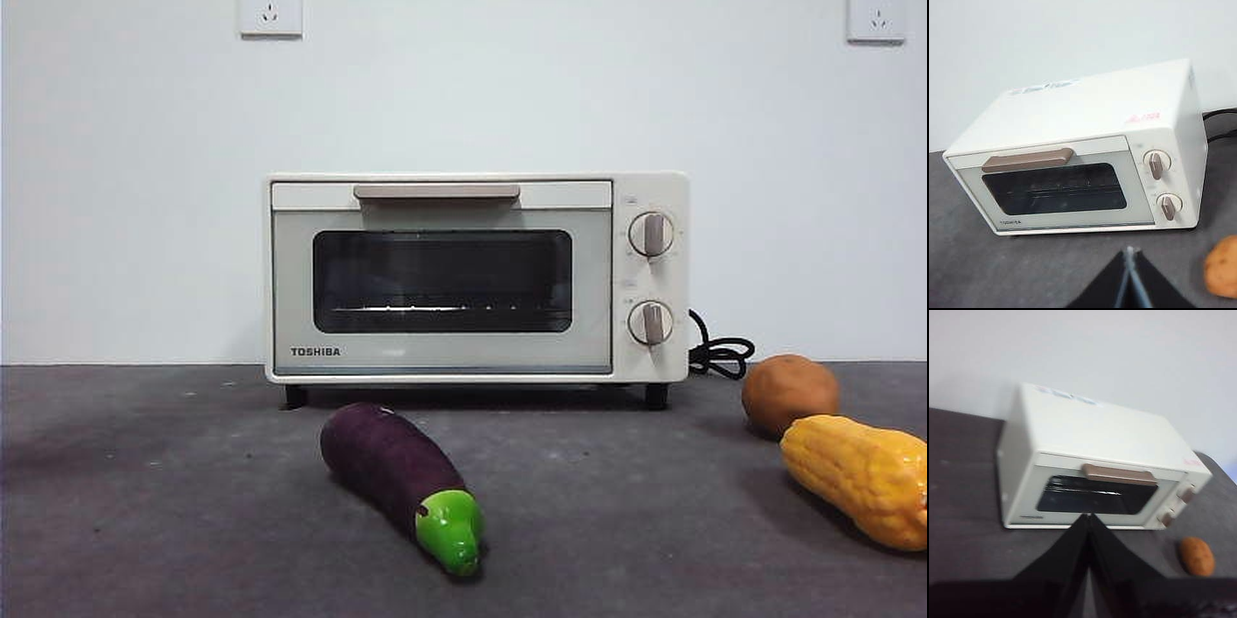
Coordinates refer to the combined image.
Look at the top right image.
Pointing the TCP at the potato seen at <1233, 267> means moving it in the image down.
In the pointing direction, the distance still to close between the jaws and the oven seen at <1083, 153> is forty centimetres.
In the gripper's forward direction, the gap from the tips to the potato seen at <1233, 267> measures twenty-nine centimetres.
